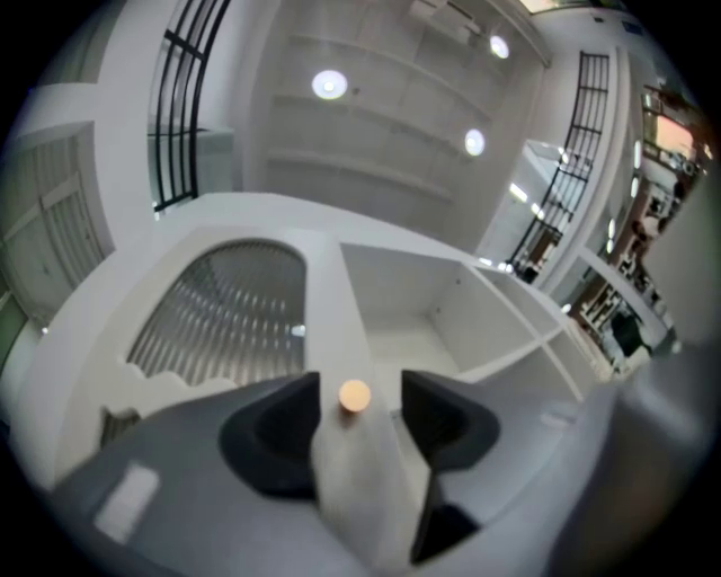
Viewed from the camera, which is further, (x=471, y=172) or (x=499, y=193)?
(x=471, y=172)

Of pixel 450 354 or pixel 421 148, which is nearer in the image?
pixel 450 354

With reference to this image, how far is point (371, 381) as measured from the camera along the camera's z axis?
129mm

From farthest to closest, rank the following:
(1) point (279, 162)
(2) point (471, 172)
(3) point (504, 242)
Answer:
(3) point (504, 242) → (2) point (471, 172) → (1) point (279, 162)

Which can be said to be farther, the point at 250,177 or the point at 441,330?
the point at 250,177

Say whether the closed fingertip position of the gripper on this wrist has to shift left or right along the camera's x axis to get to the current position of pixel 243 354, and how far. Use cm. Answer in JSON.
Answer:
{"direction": "left", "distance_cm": 10.7}

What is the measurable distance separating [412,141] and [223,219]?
16.005ft

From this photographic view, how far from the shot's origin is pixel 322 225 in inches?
43.87

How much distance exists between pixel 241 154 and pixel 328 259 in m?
3.592

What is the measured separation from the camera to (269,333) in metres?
0.143

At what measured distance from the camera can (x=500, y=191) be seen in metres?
3.626

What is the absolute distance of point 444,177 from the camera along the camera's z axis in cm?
434.8

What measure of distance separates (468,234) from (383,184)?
311.1cm

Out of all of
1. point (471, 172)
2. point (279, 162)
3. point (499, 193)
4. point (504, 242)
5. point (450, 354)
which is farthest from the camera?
point (504, 242)

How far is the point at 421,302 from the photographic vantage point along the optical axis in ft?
1.793

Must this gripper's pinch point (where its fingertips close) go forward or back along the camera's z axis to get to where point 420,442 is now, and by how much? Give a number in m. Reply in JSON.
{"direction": "back", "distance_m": 0.046}

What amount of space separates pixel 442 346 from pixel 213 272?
605mm

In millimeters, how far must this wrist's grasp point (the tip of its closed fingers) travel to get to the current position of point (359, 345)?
46

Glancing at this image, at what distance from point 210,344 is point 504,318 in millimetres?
534

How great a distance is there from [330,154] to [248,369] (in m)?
4.646

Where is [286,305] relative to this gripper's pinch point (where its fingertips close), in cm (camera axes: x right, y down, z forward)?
(-8.9, -3.6, 6.3)

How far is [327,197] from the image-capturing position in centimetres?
404.3

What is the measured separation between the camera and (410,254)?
1.365ft

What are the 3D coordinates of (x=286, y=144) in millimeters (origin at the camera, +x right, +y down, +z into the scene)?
(-1691, -3237, 2927)

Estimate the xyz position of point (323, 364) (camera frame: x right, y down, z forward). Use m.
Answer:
(-0.032, 0.062, 0.130)

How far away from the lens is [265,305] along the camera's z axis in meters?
0.166

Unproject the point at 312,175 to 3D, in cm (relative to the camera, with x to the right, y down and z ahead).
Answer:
(-120.4, -276.5, 356.8)
